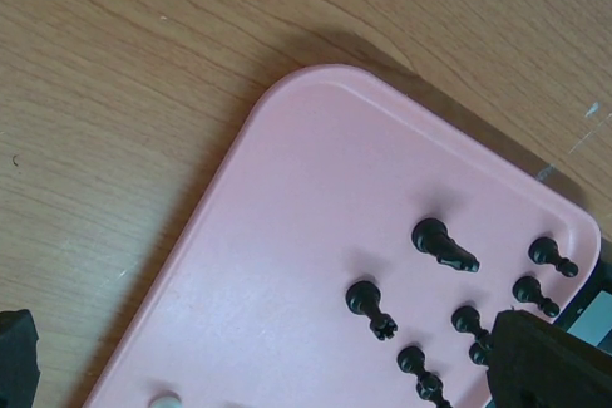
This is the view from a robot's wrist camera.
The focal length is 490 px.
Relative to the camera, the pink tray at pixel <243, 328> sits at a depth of 23.3 centimetres.
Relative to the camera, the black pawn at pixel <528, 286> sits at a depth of 27.0 centimetres.
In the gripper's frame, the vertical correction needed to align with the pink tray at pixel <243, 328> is 9.7 centimetres down.
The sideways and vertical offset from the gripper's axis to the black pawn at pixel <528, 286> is 14.7 centimetres right and 10.3 centimetres down.
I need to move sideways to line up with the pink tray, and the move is 0.9 centimetres left.
